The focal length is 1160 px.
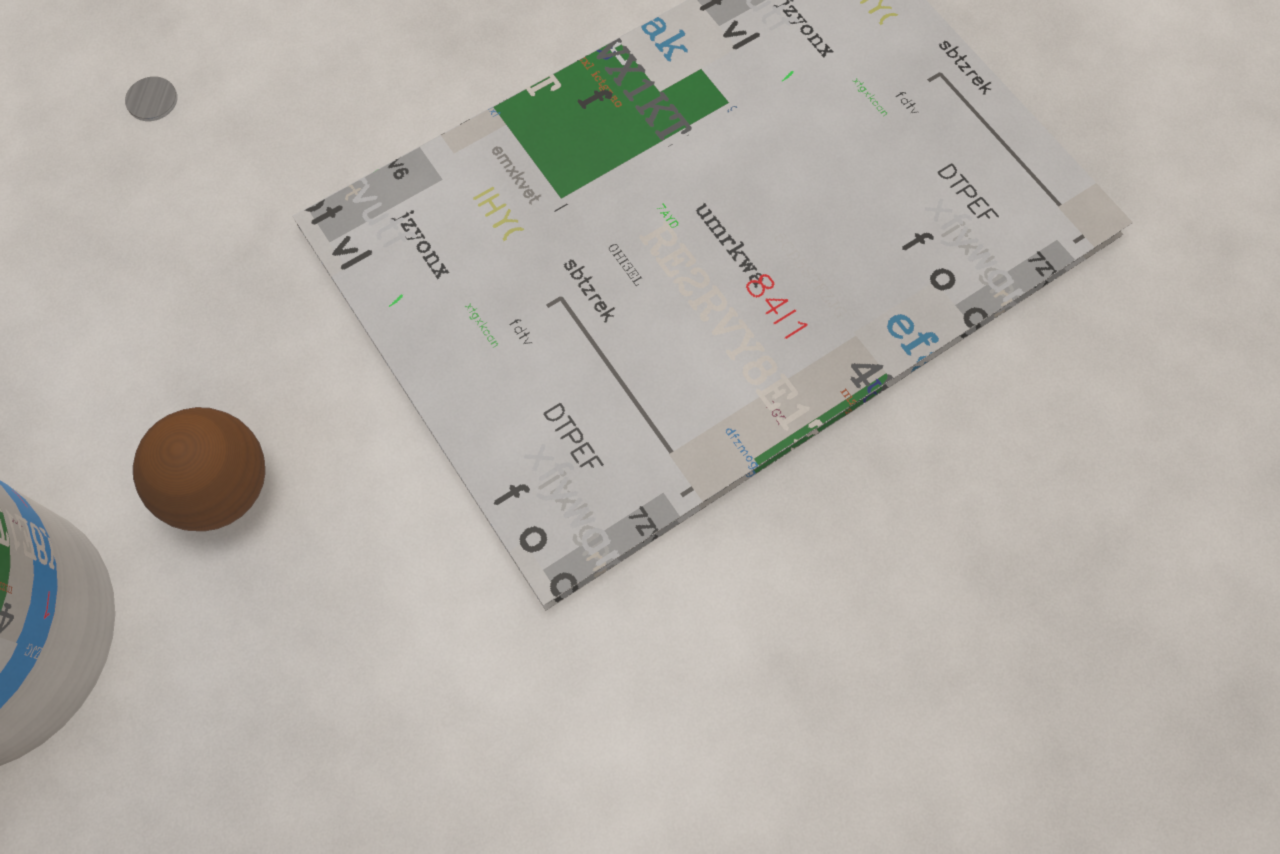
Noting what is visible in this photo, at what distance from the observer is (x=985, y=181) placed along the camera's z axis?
42.2 centimetres

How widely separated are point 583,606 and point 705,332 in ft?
0.336

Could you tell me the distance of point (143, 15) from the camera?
1.508 feet

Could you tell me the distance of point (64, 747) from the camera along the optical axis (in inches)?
14.27

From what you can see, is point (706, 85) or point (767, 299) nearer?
point (767, 299)

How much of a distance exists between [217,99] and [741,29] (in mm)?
202

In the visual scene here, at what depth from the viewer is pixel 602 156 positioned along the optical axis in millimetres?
426

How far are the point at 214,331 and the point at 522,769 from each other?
18.8 centimetres

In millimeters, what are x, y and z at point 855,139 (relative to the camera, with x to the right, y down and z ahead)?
(79, -106, 428)

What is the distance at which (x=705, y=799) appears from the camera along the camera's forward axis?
1.171 feet

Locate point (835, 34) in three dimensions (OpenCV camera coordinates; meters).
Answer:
(0.075, -0.150, 0.444)

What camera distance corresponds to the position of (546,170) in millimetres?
424

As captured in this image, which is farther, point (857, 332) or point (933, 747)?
point (857, 332)

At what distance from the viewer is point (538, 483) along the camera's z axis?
0.382 meters

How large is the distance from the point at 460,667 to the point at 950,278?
0.213 metres

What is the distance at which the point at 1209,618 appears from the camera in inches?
14.81

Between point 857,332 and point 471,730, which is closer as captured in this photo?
point 471,730
